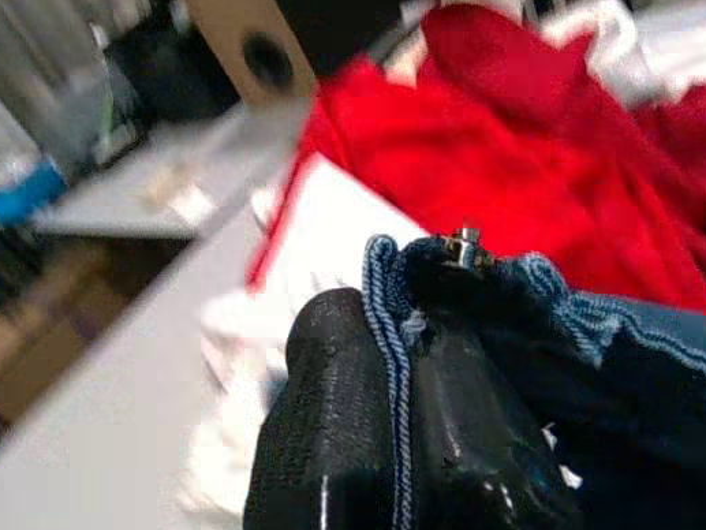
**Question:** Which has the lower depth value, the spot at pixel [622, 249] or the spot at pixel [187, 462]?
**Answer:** Looks like the spot at pixel [622, 249].

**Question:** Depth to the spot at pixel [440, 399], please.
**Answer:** Roughly 6.3 cm.

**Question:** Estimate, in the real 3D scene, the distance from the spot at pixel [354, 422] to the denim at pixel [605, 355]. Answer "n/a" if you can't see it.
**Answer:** 4.8 cm or so.

